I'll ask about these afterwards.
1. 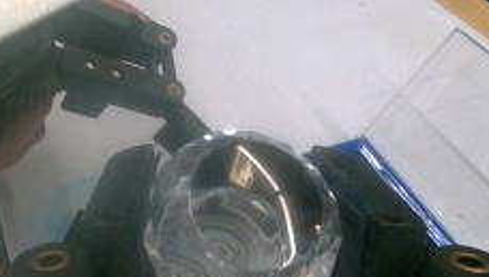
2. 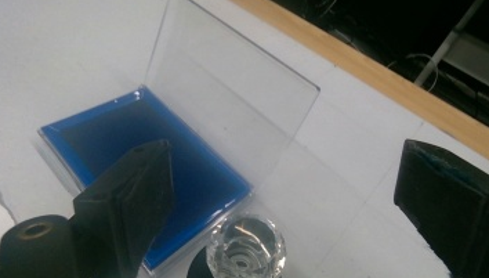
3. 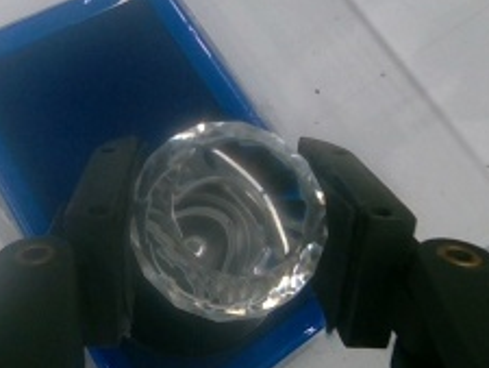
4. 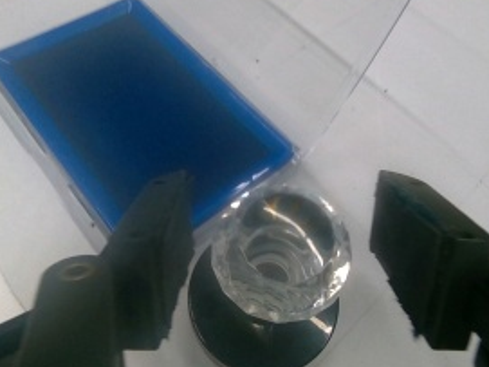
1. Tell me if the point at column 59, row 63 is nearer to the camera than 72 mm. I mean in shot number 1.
nope
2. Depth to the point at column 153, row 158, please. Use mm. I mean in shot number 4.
Estimated at 169 mm.
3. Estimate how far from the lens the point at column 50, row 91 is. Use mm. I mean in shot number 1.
About 175 mm from the camera.
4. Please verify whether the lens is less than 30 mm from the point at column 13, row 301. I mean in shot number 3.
nope
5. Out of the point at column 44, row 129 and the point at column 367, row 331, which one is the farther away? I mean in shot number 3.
The point at column 44, row 129, by depth.
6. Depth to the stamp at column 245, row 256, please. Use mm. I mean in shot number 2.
Looks like 123 mm.
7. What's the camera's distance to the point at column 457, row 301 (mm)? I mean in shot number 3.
Its depth is about 66 mm.
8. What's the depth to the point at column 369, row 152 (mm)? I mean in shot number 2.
The point at column 369, row 152 sits about 276 mm away.
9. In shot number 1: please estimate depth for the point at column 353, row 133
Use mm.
The camera is 340 mm from the point at column 353, row 133.
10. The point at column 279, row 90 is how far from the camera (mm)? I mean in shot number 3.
The camera is 183 mm from the point at column 279, row 90.
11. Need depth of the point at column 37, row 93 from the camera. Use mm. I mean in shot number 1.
The point at column 37, row 93 sits about 174 mm away.
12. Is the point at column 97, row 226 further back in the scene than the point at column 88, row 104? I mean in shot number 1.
nope
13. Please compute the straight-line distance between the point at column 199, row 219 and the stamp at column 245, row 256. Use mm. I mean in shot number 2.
They're about 74 mm apart.
